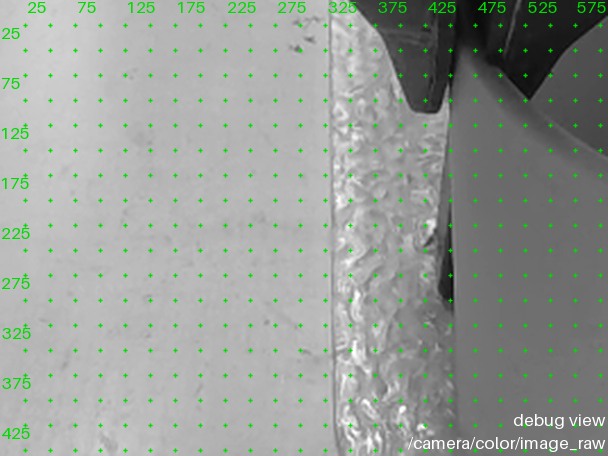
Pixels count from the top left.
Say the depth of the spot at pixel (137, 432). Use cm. From the lens, the spot at pixel (137, 432) is about 22.6cm away.
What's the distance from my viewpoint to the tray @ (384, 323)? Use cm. The distance between the lens and the tray @ (384, 323) is 24.0cm.
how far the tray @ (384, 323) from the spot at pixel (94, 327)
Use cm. The spot at pixel (94, 327) lies at a distance from the tray @ (384, 323) of about 7.7cm.
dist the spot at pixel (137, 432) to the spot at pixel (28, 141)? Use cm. The estimated distance from the spot at pixel (28, 141) to the spot at pixel (137, 432) is 11.3cm.
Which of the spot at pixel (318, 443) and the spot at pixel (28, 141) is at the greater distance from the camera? Of the spot at pixel (318, 443) and the spot at pixel (28, 141), the one farther from the camera is the spot at pixel (28, 141).
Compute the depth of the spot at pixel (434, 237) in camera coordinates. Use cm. The spot at pixel (434, 237) has a depth from the camera of 25.8cm.
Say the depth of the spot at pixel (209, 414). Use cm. Relative to the camera, the spot at pixel (209, 414) sits at a depth of 22.9cm.
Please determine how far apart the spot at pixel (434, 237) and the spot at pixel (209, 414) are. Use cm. The segment joining the spot at pixel (434, 237) and the spot at pixel (209, 414) has a length of 8.1cm.
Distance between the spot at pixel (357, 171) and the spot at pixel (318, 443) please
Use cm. A string stretched from the spot at pixel (357, 171) to the spot at pixel (318, 443) would measure 9.2cm.
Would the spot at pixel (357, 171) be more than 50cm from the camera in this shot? no
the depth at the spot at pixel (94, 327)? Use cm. The spot at pixel (94, 327) lies at roughly 24.7cm from the camera.
